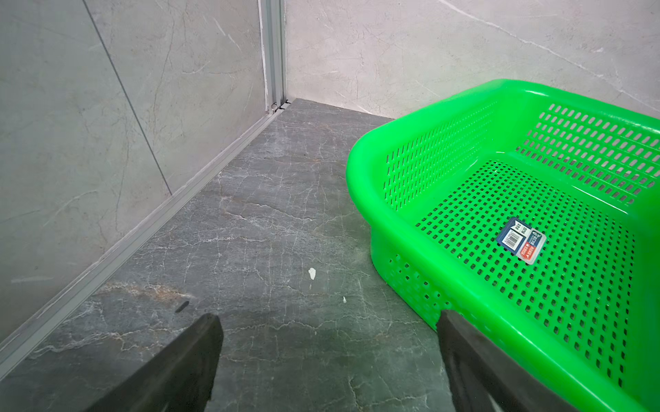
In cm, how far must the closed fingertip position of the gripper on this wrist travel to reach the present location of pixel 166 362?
5.6

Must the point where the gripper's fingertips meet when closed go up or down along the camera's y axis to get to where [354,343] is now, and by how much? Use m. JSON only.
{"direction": "down", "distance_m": 0.047}

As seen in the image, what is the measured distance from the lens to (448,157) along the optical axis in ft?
0.911

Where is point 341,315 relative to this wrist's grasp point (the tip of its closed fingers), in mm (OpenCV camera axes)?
(9, 35, 82)

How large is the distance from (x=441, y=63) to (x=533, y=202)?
249 millimetres

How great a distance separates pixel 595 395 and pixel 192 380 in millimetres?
127

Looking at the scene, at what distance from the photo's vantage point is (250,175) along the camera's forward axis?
11.21 inches

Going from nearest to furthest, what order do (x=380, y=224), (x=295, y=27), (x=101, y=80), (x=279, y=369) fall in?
(x=380, y=224) → (x=279, y=369) → (x=101, y=80) → (x=295, y=27)

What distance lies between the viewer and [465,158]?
0.316 m

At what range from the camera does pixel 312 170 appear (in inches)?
11.94

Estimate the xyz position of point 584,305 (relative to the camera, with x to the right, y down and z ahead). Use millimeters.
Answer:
(214, 86, 194)

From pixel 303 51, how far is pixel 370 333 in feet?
1.490

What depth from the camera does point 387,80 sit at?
0.429m

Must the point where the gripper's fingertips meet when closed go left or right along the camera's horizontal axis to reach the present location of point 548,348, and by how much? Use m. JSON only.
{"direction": "right", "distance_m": 0.078}

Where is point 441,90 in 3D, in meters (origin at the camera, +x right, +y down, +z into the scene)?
(0.199, -0.177, 0.412)

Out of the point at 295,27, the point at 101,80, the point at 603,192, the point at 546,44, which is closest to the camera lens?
the point at 101,80

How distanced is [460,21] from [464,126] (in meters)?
0.195

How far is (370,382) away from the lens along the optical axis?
0.149 m

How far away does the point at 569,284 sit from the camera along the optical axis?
0.213 meters

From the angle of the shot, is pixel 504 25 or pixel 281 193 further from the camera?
pixel 504 25

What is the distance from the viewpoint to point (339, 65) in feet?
1.432

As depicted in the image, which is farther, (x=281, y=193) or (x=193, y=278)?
(x=281, y=193)

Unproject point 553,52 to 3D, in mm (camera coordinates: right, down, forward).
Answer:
(333, -200, 343)

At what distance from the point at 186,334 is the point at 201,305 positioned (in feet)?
0.388

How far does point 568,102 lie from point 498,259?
243mm

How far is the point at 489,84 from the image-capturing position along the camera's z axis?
0.990 feet

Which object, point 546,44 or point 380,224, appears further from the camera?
point 546,44
